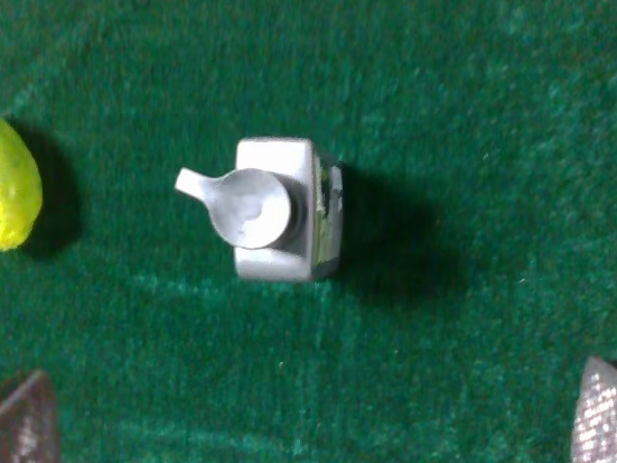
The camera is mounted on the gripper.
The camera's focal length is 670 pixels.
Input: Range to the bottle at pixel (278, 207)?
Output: The distance from the camera to the bottle at pixel (278, 207) is 254 millimeters.
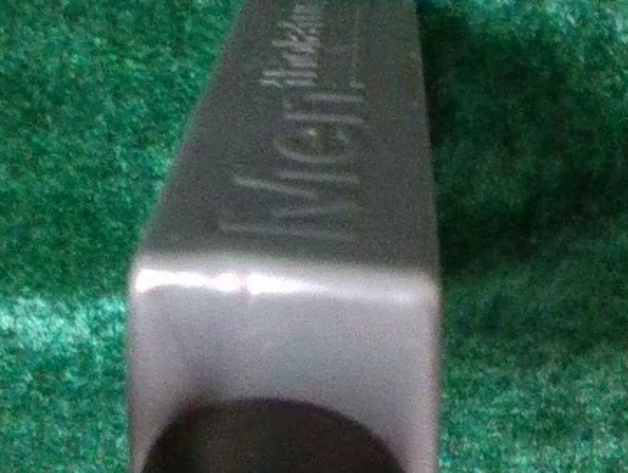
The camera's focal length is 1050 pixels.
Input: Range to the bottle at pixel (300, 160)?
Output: The distance from the camera to the bottle at pixel (300, 160) is 128 millimeters.
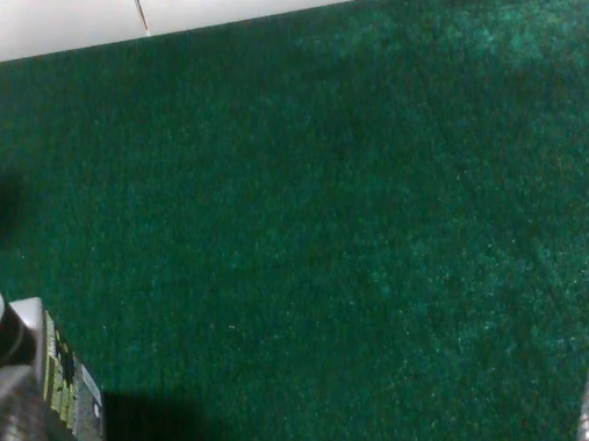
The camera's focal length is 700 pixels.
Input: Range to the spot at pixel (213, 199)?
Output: The distance from the camera to the spot at pixel (213, 199) is 515 millimeters.
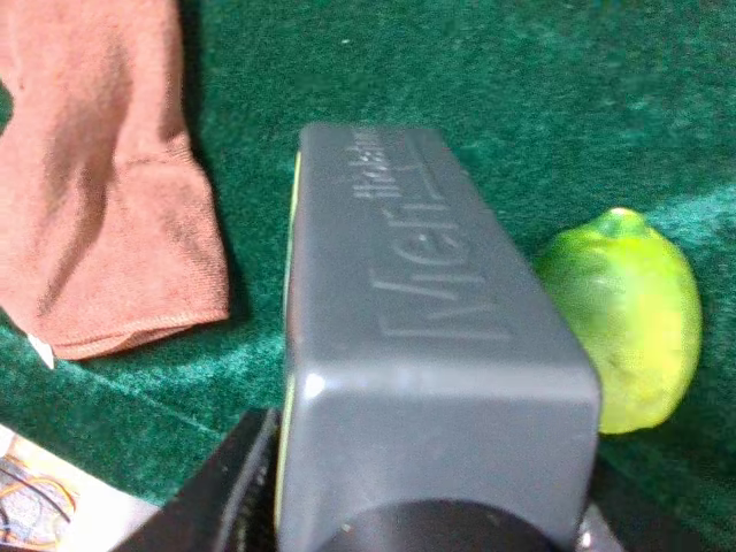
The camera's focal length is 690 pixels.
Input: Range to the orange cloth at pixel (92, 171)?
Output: The distance from the camera to the orange cloth at pixel (92, 171) is 300 millimeters.
